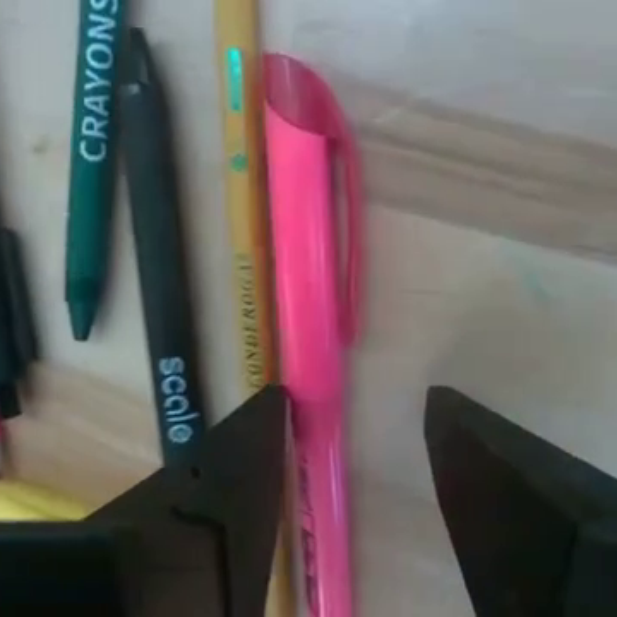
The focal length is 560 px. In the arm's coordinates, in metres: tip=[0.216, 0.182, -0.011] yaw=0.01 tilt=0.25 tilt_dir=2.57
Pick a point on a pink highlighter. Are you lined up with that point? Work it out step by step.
Pink highlighter: pixel (312, 326)
Going straight down, the gripper lands at: (362, 396)
Gap right in the picture ≈ -0.010 m
Gap up in the picture ≈ 0.016 m
Picture right, in the arm's axes = (cos(yaw), sin(yaw)) = (cos(0.01), sin(0.01)) = (1.000, 0.010)
Picture up, in the arm's axes = (-sin(yaw), cos(yaw)) = (-0.010, 1.000)
Move = gap right * picture right + gap up * picture up = -0.010 * (1.000, 0.010) + 0.016 * (-0.010, 1.000) = (-0.010, 0.016) m
Goal = tip + move = (0.216, 0.182) + (-0.010, 0.016) = (0.206, 0.198) m
Length of the move = sqrt((-0.010)^2 + 0.016^2) = 0.019 m
Lined up (within 0.02 m)? 0.019 < 0.02, so yes
